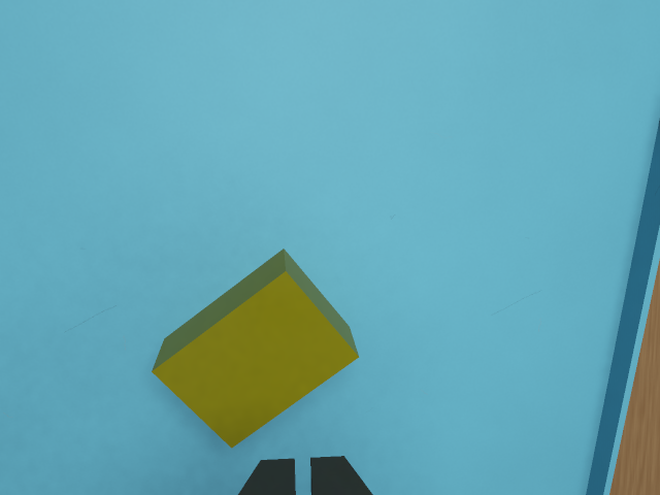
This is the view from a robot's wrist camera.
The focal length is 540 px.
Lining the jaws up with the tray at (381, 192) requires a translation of 25mm right and 49mm up.
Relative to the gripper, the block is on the left.
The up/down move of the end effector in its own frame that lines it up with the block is 10mm up.
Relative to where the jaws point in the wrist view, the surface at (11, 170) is 58mm up.
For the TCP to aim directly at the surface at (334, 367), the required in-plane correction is 10mm right and 3mm up.
